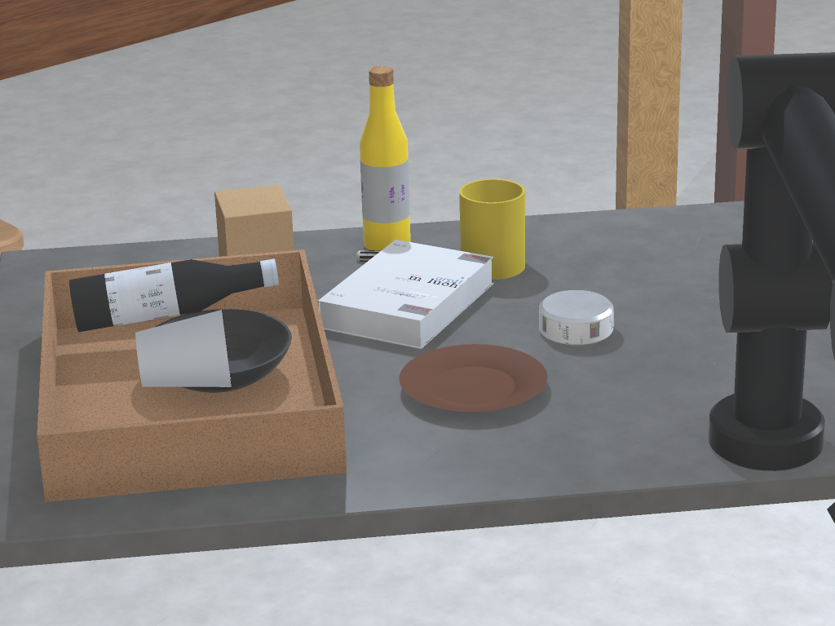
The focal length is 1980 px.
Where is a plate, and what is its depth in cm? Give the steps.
Position in the image: (473, 377)
Opposite edges: (399, 377), (546, 377)
Apparent size = 546 - 399 = 147 px
Actual size ~ 16.0 cm
Depth = focal length * actual size / apparent size = 1980 * 16.0 / 147 = 215.5 cm
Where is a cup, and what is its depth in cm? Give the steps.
Position in the image: (184, 353)
Opposite edges: (137, 359), (226, 348)
Apparent size = sqrt((226 - 137)**2 + (359 - 348)**2) = 90 px
Actual size ~ 9.1 cm
Depth = focal length * actual size / apparent size = 1980 * 9.1 / 90 = 200.2 cm
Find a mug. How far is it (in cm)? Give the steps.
Position in the image: (494, 224)
Opposite edges: (492, 179), (492, 279)
Apparent size = 279 - 179 = 100 px
Actual size ~ 12.7 cm
Depth = focal length * actual size / apparent size = 1980 * 12.7 / 100 = 251.5 cm
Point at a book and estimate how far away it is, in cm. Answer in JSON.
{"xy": [406, 293], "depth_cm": 228.9}
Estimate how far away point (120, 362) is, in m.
2.221
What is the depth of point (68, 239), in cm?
432.4
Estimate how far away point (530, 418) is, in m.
2.082
